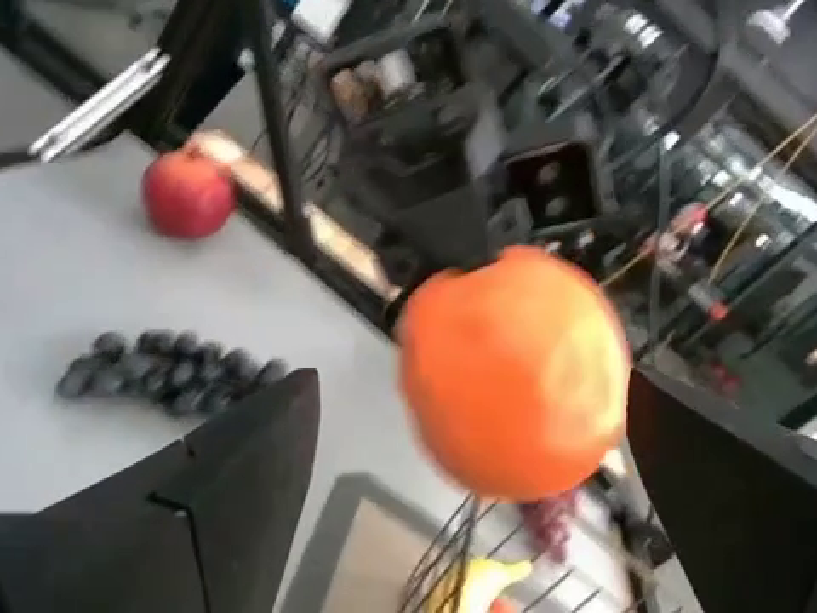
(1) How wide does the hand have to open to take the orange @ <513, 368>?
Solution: Roughly 0.065 m.
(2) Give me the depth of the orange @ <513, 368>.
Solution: Estimated at 0.145 m.
